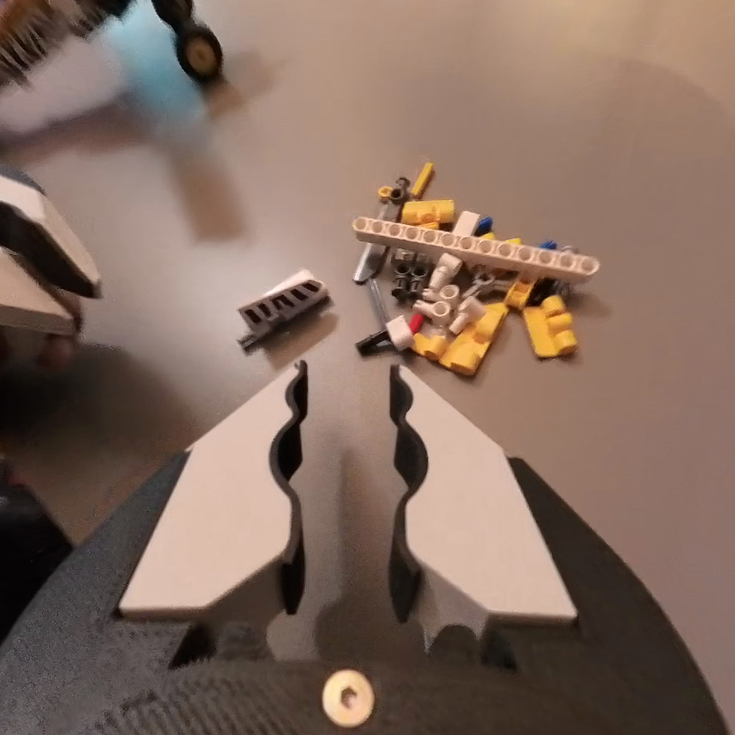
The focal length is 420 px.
Q: Distance of the spot at pixel (410, 691) from the lens?
(a) 0.143 meters (b) 0.047 meters (c) 0.027 meters (d) 0.082 meters
A: b
Q: Please tell me the depth of the spot at pixel (617, 587) as seen from the camera.
(a) 0.093 meters (b) 0.046 meters (c) 0.132 meters (d) 0.065 meters
A: d
Q: distance from camera to the spot at pixel (44, 93)?
(a) 0.343 meters (b) 1.485 meters (c) 0.714 meters
A: a
Q: Compare the depth of the spot at pixel (211, 564) and the spot at pixel (23, 376); which is closer to the camera?
(a) the spot at pixel (23, 376) (b) the spot at pixel (211, 564)
A: b
Q: How much distance separates the camera from the spot at pixel (255, 117)?
(a) 0.164 meters (b) 0.284 meters (c) 0.095 meters
A: b
